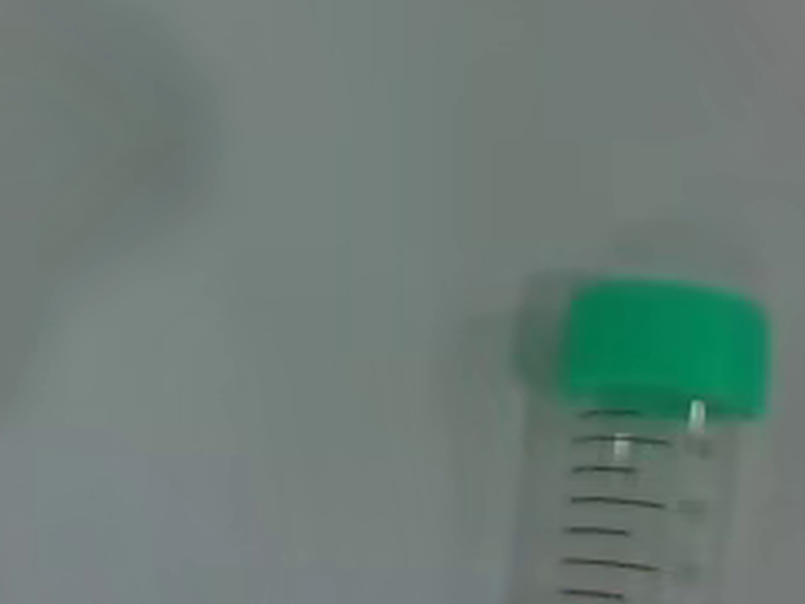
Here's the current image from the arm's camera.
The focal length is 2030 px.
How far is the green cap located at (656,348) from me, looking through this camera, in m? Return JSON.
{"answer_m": 0.211}
